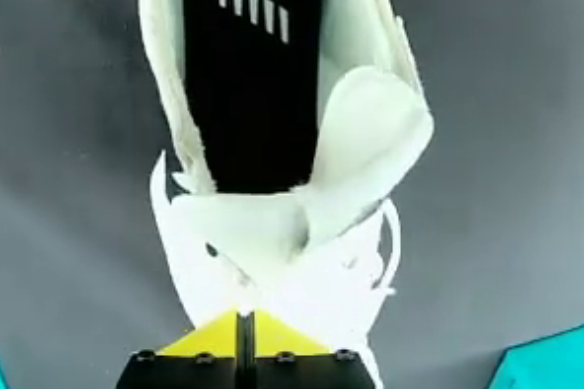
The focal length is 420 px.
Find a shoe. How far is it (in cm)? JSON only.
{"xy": [279, 54], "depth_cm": 17.2}
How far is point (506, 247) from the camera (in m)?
0.244
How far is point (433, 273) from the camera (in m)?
0.244
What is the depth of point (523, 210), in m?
0.238
